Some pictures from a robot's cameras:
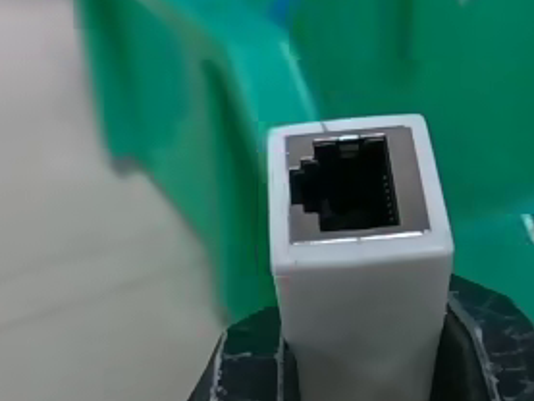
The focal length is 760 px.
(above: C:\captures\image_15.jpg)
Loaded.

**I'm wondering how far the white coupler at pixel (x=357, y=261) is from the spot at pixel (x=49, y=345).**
I get 4.8 inches.

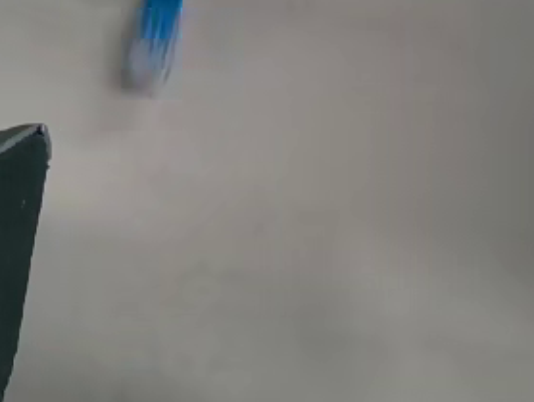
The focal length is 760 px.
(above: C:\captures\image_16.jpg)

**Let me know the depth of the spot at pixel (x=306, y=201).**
The spot at pixel (x=306, y=201) sits about 7.4 inches away.

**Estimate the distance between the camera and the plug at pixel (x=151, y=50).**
7.9 inches.

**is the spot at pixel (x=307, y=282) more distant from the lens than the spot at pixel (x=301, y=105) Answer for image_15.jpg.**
No

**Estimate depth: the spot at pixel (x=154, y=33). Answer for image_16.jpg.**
Close to 8.0 inches.

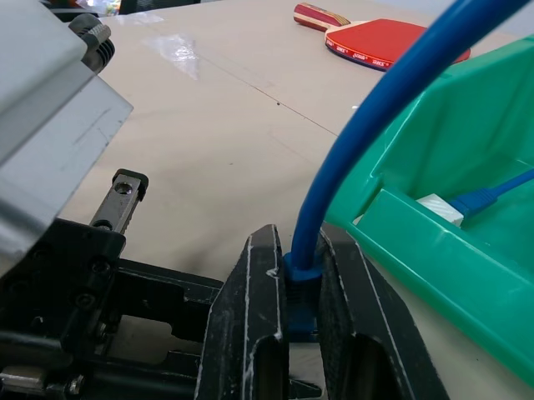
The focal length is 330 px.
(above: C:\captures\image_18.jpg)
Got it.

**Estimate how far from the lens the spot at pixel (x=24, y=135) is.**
Roughly 2.5 inches from the viewpoint.

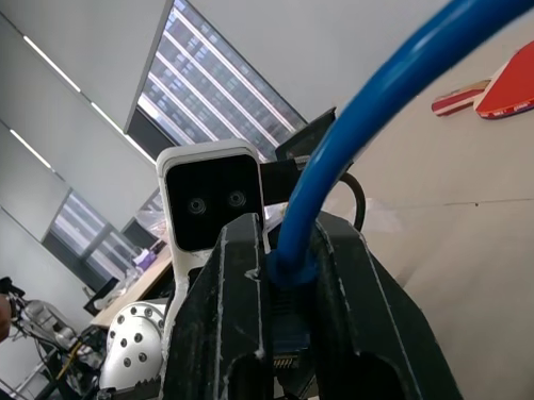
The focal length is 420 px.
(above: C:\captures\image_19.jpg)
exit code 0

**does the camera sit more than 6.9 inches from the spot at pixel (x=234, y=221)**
No

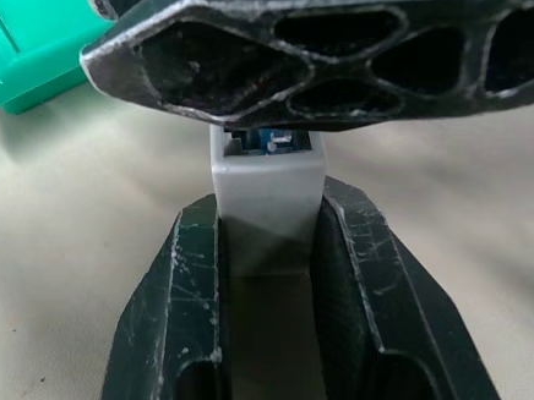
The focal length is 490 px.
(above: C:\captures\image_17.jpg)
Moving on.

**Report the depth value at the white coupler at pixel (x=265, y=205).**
Maybe 3.2 inches.

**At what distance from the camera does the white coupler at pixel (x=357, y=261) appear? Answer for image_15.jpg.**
Its depth is about 3.0 inches.

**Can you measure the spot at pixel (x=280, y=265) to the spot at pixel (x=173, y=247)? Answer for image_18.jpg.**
It's about 4.5 inches.

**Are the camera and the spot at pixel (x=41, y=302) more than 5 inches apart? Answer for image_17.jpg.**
No

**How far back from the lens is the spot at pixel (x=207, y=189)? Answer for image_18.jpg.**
Around 8.3 inches.

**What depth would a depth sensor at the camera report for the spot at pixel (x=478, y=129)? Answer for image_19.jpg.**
That's 18.8 inches.

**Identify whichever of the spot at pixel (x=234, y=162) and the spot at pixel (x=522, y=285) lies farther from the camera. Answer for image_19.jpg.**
My answer is the spot at pixel (x=522, y=285).

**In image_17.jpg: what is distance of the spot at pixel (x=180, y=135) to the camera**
Depth: 4.7 inches.

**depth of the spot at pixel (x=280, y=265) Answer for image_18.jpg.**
Looks like 2.8 inches.

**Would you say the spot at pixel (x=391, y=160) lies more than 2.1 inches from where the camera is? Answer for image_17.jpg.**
Yes

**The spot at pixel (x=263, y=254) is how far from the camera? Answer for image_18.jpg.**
Close to 3.0 inches.

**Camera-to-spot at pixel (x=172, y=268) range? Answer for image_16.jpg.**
I'd say 7.1 inches.

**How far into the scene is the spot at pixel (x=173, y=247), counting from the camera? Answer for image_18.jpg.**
Roughly 6.8 inches.

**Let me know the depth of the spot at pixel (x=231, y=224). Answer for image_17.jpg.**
Its depth is about 3.3 inches.

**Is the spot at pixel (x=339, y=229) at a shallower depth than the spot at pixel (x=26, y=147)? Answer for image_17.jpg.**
Yes

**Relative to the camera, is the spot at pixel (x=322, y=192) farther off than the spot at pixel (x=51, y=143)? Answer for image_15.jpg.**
No

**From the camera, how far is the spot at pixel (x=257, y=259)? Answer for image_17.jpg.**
Maybe 3.6 inches.

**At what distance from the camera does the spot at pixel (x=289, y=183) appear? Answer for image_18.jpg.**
It's about 8.8 inches away.

